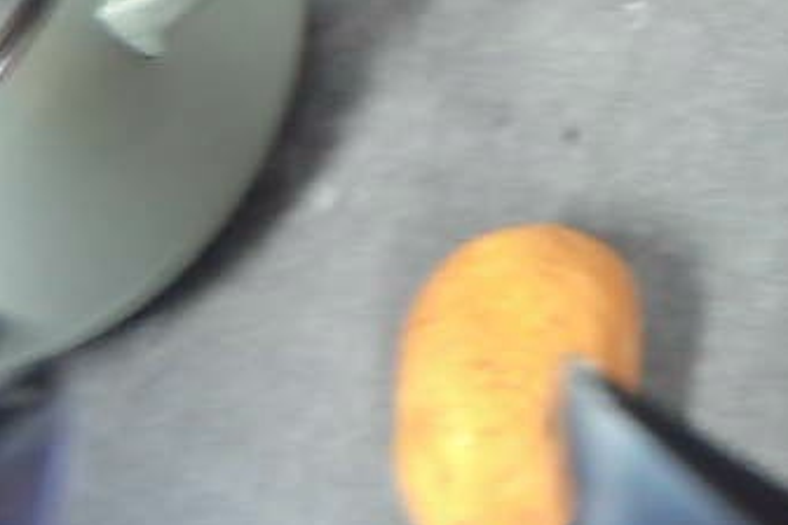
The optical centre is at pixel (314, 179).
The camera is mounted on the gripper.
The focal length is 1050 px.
(1) What are the coordinates, in centimetres, of the potato in a camera-centered frame with axes x right, y up, z backward?
Solution: (5.5, -3.2, -27.6)
